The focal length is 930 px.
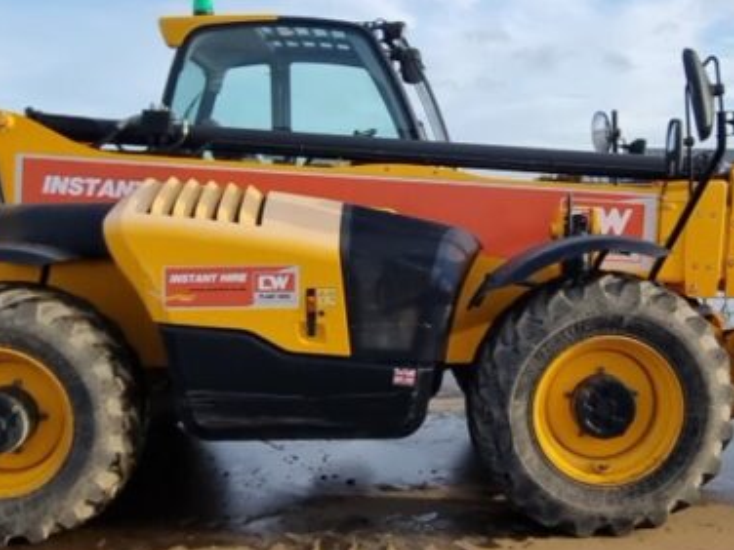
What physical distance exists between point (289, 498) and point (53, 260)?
1.61 m

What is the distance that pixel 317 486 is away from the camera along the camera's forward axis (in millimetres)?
4732

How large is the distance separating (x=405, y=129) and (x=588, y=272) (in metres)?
1.20

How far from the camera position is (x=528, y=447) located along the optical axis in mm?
3862

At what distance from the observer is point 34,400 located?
13.0 ft

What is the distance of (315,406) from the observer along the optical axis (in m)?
3.89

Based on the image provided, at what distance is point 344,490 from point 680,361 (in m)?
1.79

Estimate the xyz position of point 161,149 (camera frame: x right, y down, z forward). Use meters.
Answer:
(-0.96, -0.59, 4.41)

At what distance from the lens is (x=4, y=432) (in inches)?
152

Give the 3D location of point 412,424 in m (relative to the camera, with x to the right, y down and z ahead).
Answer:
(0.20, 0.63, 3.95)

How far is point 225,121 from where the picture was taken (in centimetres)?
469

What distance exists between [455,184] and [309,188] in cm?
67

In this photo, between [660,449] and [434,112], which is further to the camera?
[434,112]

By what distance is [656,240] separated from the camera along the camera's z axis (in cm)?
429

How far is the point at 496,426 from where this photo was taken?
384cm

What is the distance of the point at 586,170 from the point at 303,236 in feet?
4.93

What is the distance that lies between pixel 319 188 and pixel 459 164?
0.68 m

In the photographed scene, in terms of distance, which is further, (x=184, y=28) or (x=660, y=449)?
(x=184, y=28)

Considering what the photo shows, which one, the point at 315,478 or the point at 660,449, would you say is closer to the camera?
the point at 660,449

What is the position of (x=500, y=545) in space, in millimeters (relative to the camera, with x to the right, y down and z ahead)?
(562, 1129, 3889)

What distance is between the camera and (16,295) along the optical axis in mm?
3898
